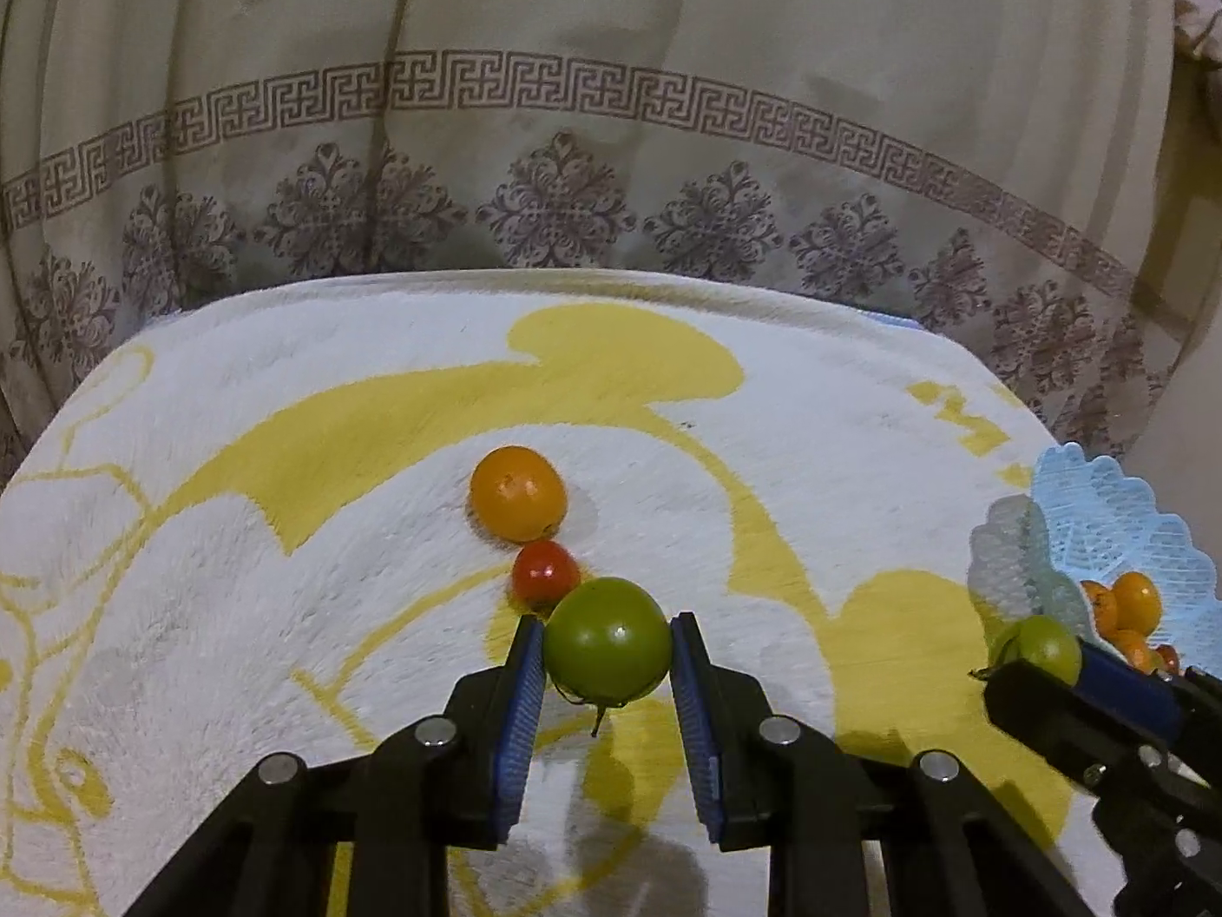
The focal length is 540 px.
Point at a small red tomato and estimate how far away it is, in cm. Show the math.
Location: (542, 572)
Endpoints: (516, 596), (567, 551)
Apparent size = sqrt((567 - 516)^2 + (596 - 551)^2) = 68 px
Real size ≈ 2.4 cm
Distance = focal length * real size / apparent size = 540 * 2.4 / 68 = 19.1 cm
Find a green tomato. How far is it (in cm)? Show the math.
Location: (605, 635)
Endpoints: (577, 587), (633, 699)
Apparent size = sqrt((633 - 577)^2 + (699 - 587)^2) = 125 px
Real size ≈ 2.8 cm
Distance = focal length * real size / apparent size = 540 * 2.8 / 125 = 12.1 cm
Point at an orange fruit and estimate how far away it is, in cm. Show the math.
Location: (518, 498)
Endpoints: (469, 494), (566, 494)
Apparent size = 566 - 469 = 97 px
Real size ≈ 3.9 cm
Distance = focal length * real size / apparent size = 540 * 3.9 / 97 = 21.7 cm
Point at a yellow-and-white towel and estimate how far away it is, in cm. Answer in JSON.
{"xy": [233, 557], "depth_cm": 17.9}
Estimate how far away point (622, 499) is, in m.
0.24
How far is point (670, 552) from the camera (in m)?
0.23
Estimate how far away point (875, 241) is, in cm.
46.9
